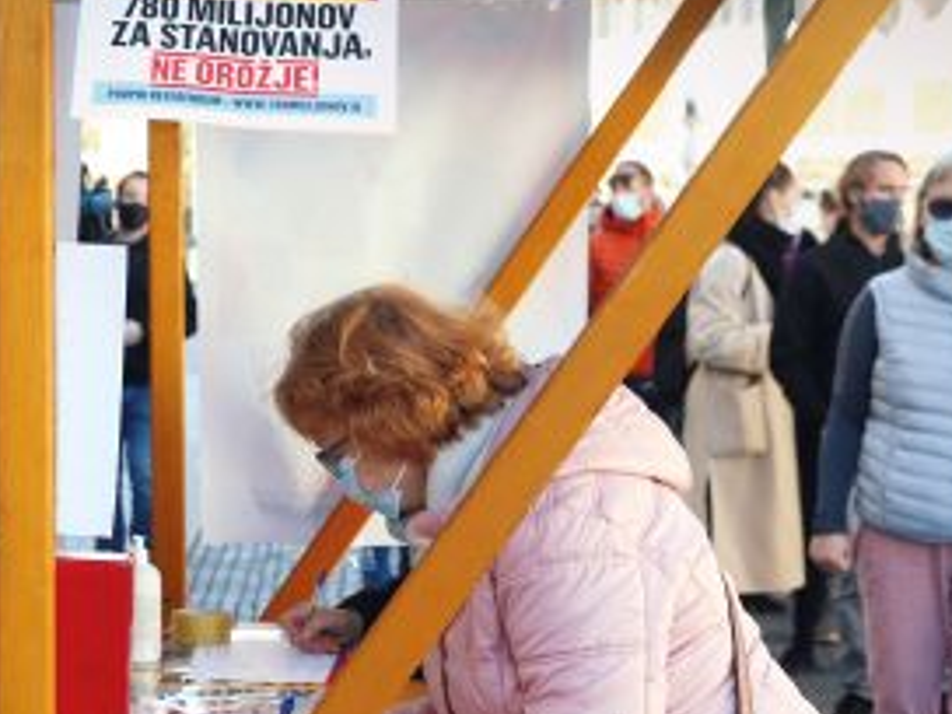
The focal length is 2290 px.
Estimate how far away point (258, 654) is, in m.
4.33
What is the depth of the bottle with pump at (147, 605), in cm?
353.3
